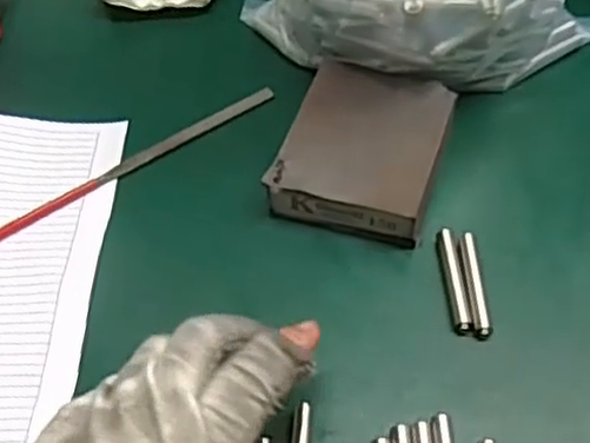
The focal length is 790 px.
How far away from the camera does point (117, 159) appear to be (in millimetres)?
398

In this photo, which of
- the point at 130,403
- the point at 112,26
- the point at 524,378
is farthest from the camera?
the point at 112,26

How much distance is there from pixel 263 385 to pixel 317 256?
10.6 centimetres

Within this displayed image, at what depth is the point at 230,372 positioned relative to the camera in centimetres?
25.8

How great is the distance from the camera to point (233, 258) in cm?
35.7

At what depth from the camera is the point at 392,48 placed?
1.202ft

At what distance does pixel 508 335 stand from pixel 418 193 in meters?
0.071

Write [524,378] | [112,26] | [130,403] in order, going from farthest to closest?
[112,26] > [524,378] > [130,403]

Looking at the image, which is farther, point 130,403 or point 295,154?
point 295,154

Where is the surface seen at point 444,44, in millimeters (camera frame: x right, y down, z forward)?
(69, -82, 360)

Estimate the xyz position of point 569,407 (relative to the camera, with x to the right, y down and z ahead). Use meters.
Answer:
(0.106, 0.072, 0.301)

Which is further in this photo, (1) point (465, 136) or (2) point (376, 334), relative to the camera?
(1) point (465, 136)

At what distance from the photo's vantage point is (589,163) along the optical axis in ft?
1.234

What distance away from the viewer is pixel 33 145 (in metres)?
0.401

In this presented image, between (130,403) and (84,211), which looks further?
(84,211)

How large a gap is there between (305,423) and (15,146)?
209mm

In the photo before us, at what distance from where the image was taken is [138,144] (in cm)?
40.2

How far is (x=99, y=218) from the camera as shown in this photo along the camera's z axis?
37.5cm

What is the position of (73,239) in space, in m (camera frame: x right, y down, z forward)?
(-0.103, 0.008, 0.369)

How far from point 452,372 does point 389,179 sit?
8.8 cm

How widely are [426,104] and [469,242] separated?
71 mm

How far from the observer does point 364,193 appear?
0.343m

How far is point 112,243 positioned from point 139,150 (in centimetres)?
5.8
